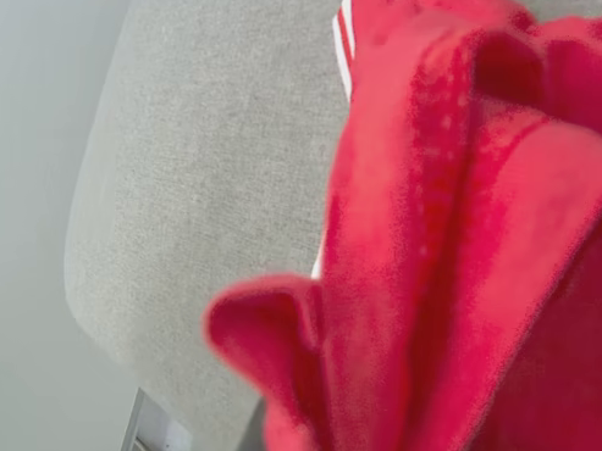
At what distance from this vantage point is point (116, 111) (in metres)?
0.475

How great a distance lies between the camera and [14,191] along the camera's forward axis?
71.9 centimetres

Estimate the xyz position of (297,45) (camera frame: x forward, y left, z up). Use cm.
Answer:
(28.0, 0.1, 8.2)

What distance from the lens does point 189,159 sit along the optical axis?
1.116 feet

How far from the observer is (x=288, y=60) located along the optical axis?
28.2 centimetres

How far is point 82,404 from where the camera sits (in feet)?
2.830

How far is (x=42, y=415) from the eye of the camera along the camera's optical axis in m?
0.834

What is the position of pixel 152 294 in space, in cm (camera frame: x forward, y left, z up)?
(34.5, 8.5, -3.9)

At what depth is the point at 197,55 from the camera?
1.210 ft

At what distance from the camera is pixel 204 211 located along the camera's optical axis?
313 mm

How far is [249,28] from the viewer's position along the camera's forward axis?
0.322m
